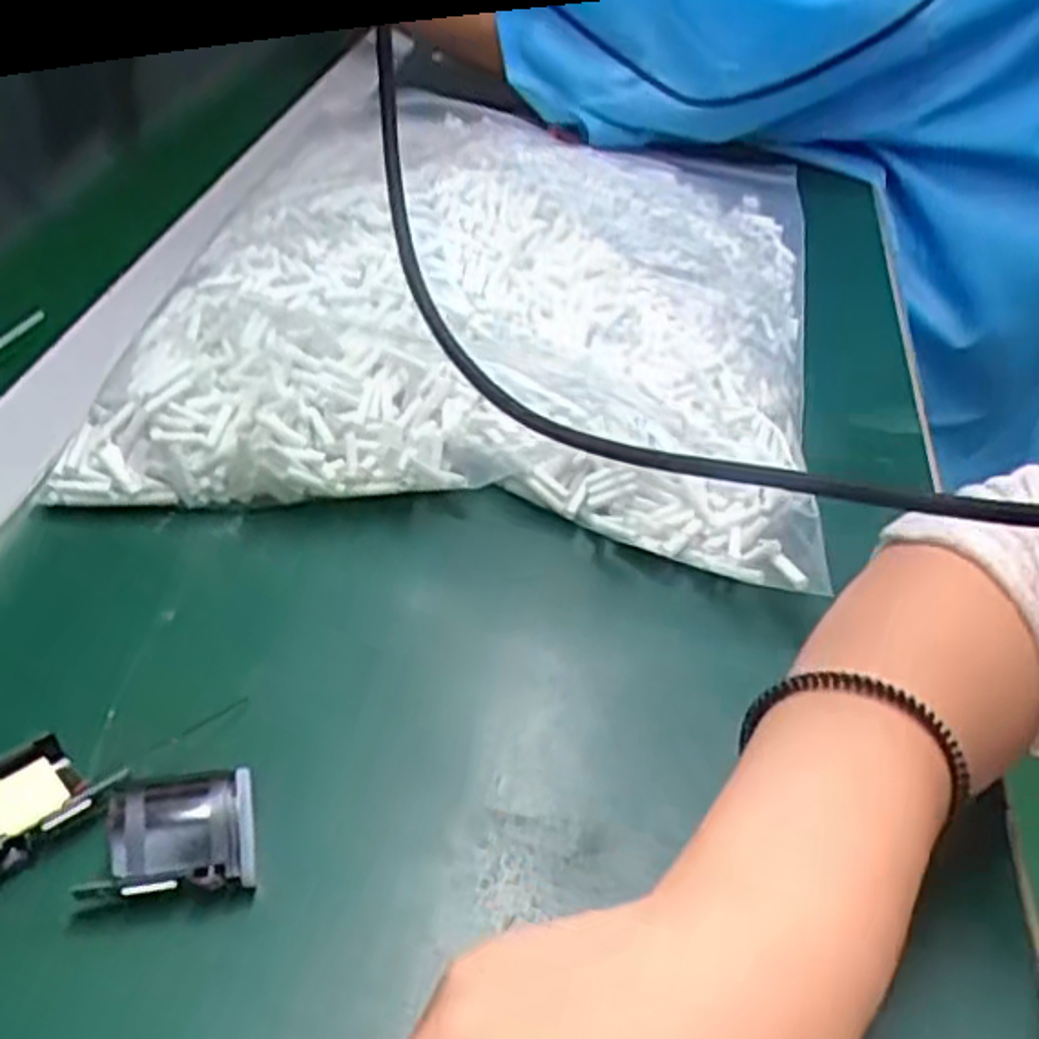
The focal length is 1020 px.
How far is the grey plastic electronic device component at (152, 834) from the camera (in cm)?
31.1
